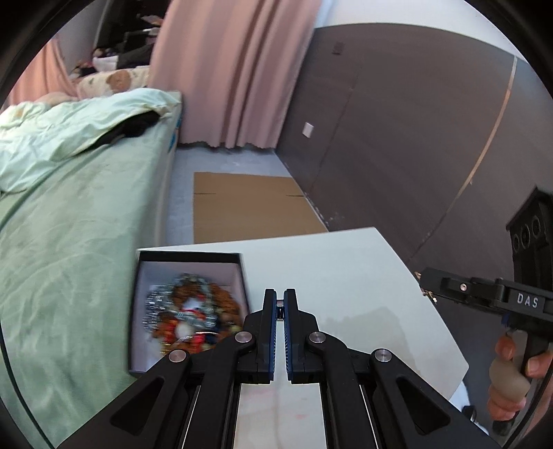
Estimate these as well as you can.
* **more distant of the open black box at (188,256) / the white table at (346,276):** The white table
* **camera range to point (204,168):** 49.7 in
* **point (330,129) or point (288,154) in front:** Point (330,129)
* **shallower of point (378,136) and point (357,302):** Point (357,302)
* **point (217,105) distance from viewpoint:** 47.2 in
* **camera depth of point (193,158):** 51.9 in
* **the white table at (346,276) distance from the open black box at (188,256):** 8.8 in
